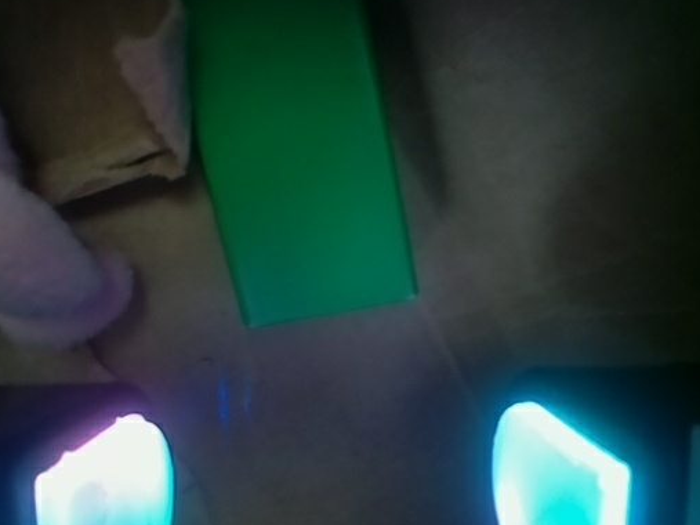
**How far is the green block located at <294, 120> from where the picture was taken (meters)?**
0.073 meters

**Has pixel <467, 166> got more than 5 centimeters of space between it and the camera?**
yes

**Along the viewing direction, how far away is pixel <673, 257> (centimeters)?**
9.7 centimeters

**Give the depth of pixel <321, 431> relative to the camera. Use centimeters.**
9.8 centimeters

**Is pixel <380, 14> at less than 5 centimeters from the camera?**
no

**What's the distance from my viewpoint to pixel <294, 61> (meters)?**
0.071 meters

